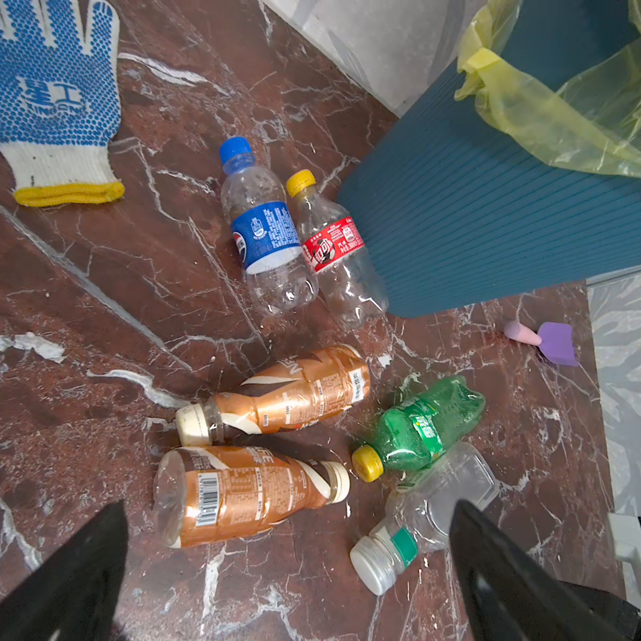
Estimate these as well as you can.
Considering only up and down in the image, which one takes the gripper away from the blue-dotted glove? down
Looking across the image horizontally, which side of the gripper fingers is the green bottle located at <423, 425> on? right
The green bottle located at <423, 425> stays where it is. Does the blue-dotted glove need to be moved left or right to reach it? right
Is the blue-labelled bottle located at <277, 268> more than 16 centimeters from the gripper's fingertips in a straight line? True or false? True
